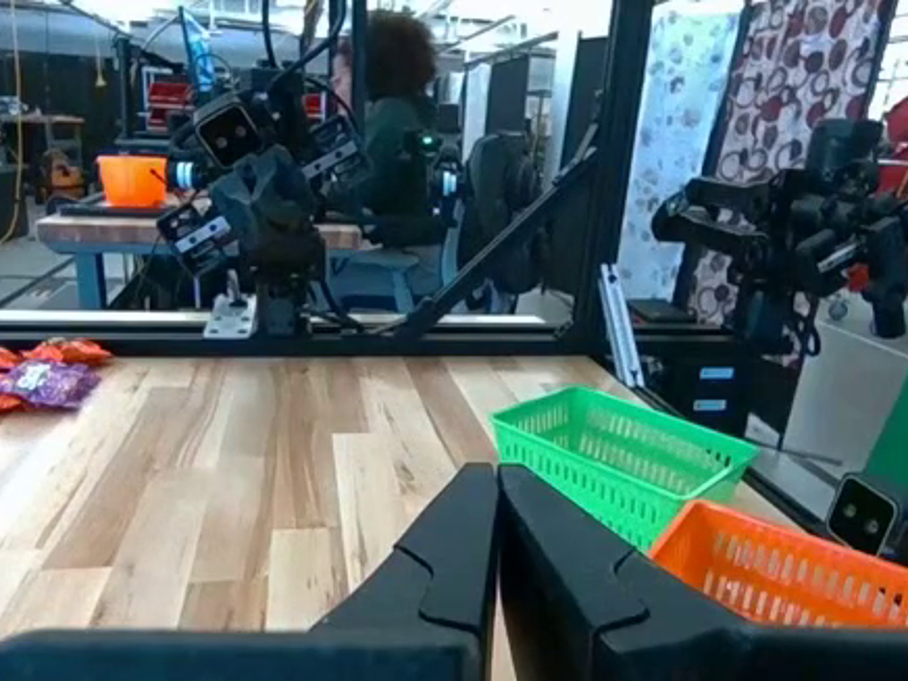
Which way should the camera pan to push the green bucket seen at (609, 475) out of the frame as quickly as possible: left or right? Format: JSON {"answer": "left"}
Sharing only one half of the picture, left or right, which half would mostly show the orange bucket seen at (790, 579)? Format: JSON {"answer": "right"}
Which side edge of the image is the green bucket seen at (609, 475) close to, right or left? Format: JSON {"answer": "right"}
